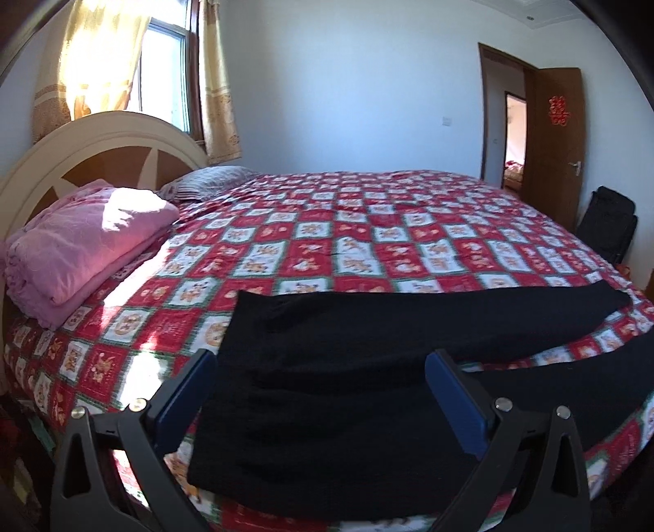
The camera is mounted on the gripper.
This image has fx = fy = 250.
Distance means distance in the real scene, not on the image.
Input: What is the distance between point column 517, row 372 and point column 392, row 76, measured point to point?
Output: They're about 248.7 cm apart.
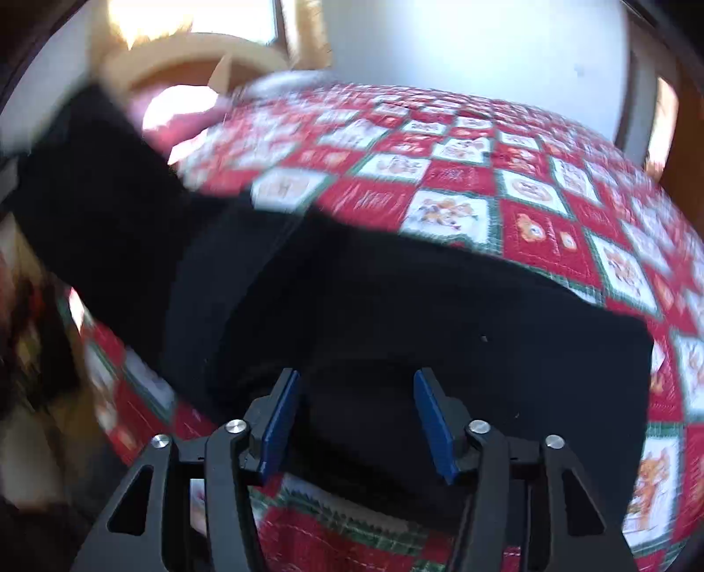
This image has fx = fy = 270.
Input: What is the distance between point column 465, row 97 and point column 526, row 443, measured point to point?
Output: They're about 125.3 cm apart.
